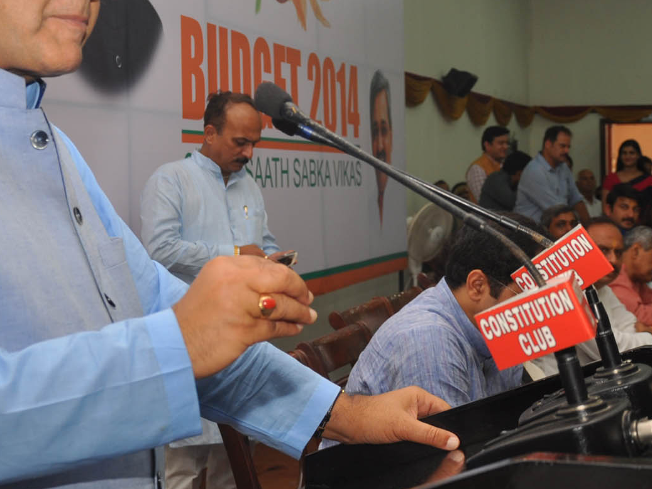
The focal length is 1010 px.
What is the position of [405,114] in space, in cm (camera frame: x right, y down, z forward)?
(63, -103, 803)

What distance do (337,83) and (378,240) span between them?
3.71 ft

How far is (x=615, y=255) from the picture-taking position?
413cm

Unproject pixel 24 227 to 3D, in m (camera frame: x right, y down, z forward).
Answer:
(-0.27, -0.02, 0.91)

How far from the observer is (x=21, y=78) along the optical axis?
3.23 ft

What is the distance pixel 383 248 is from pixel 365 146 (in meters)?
0.82

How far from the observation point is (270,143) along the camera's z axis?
4.79 m

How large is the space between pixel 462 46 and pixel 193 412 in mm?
9815

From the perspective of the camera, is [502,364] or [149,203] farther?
[149,203]

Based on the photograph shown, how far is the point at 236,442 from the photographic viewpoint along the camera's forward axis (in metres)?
1.83

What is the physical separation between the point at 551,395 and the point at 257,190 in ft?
9.97

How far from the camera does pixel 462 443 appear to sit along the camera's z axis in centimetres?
106

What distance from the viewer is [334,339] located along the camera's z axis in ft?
8.31

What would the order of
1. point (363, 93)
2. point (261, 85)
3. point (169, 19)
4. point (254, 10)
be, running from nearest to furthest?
point (261, 85), point (169, 19), point (254, 10), point (363, 93)

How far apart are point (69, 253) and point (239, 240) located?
288cm

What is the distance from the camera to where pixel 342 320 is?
3.17m

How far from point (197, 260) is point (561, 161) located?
4.74 m

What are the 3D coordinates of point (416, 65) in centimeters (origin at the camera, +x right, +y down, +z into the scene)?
(78, -155, 876)

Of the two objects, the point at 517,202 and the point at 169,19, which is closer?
the point at 169,19

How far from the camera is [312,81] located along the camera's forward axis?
5.29 metres

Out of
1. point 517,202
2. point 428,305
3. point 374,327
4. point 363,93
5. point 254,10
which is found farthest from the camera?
point 517,202

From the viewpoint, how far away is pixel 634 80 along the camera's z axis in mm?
13380

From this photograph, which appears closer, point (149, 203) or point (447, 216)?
point (149, 203)
